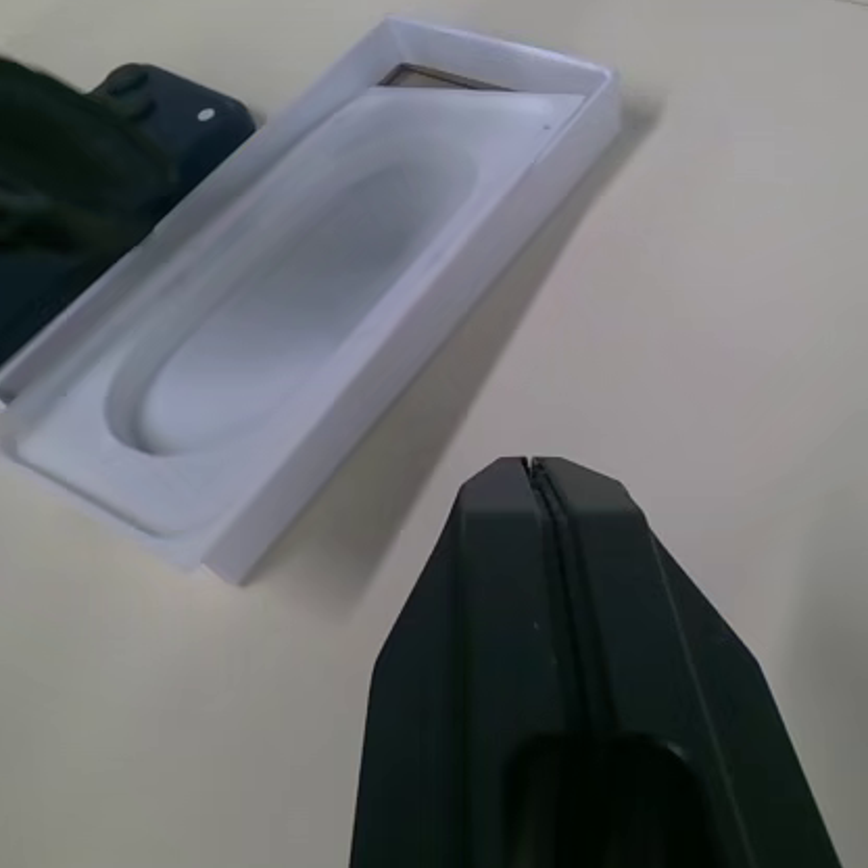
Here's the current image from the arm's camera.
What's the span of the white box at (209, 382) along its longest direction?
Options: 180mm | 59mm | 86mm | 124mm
180mm
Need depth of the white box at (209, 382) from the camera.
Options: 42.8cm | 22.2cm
22.2cm
